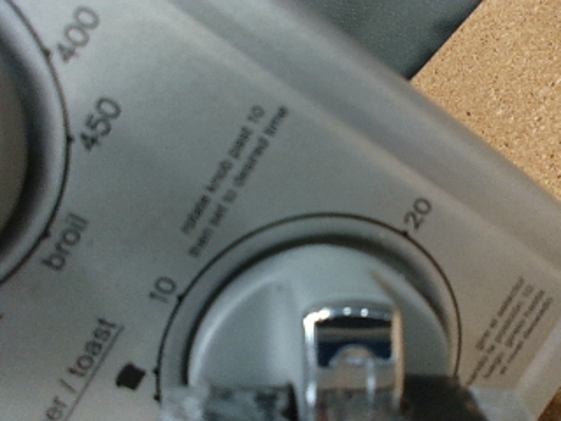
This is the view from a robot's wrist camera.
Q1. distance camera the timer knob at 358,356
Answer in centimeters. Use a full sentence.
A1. The timer knob at 358,356 lies at roughly 6 cm from the camera.

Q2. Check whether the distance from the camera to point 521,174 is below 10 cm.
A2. Yes

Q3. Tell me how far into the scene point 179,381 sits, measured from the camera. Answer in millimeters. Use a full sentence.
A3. The range from the camera to point 179,381 is 70 mm.

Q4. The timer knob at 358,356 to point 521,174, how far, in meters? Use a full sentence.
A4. As the crow flies, the timer knob at 358,356 to point 521,174 is 0.04 m.

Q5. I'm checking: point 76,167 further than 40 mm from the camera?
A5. Yes

